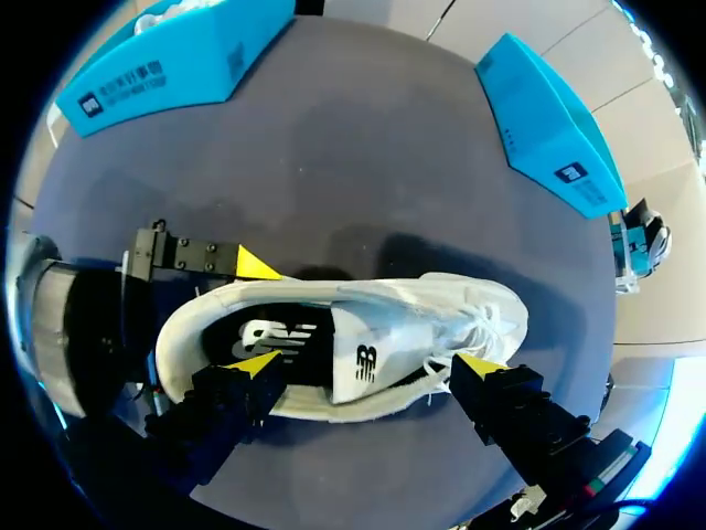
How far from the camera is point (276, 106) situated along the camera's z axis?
20.1 centimetres

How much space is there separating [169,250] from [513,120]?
0.46m

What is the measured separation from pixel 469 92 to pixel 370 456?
0.56 metres

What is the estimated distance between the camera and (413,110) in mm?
251

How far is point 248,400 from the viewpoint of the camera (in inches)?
2.67

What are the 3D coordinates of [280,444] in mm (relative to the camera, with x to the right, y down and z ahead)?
(-84, 164, 163)

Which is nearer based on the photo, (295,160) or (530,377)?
(530,377)

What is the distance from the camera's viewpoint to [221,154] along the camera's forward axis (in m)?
0.18

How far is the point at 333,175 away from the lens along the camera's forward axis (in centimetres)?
21.0

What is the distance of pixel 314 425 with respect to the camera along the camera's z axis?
0.18 meters

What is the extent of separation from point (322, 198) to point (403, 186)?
85mm

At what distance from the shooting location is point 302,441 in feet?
0.56

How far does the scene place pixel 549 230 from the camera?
12.10 inches

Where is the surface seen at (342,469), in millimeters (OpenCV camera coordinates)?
(-28, 206, 175)

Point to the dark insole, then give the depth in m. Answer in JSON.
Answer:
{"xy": [281, 337], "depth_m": 0.147}

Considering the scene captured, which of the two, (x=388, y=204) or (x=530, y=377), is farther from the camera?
(x=388, y=204)

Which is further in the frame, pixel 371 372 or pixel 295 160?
pixel 295 160

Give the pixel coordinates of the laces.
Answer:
(469,325)

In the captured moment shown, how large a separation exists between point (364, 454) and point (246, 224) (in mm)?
250
